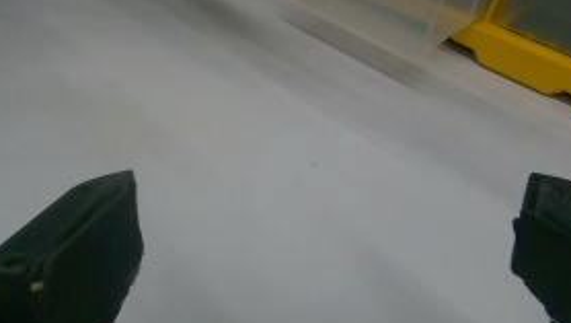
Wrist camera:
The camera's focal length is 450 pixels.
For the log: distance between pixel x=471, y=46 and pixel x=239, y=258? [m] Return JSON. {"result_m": 0.237}
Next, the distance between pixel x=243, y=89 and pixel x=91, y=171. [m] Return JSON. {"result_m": 0.102}
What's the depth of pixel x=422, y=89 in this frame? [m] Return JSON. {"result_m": 0.289}
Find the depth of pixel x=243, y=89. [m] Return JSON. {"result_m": 0.267}
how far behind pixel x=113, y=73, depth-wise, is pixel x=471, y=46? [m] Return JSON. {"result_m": 0.054}
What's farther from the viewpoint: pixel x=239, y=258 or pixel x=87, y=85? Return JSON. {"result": "pixel x=87, y=85"}
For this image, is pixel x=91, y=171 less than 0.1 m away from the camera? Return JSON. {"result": false}
